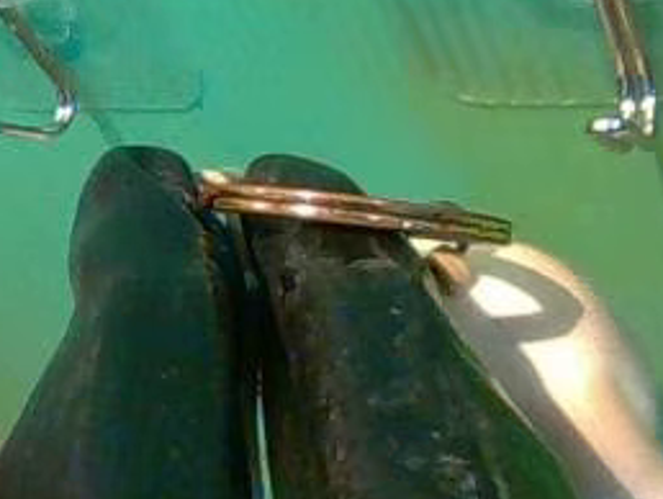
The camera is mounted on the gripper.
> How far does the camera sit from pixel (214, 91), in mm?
About 168mm
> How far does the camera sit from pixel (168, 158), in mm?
About 98mm
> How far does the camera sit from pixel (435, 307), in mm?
About 77mm
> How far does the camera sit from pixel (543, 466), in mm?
About 69mm
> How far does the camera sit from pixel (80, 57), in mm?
About 176mm
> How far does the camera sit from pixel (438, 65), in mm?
About 143mm
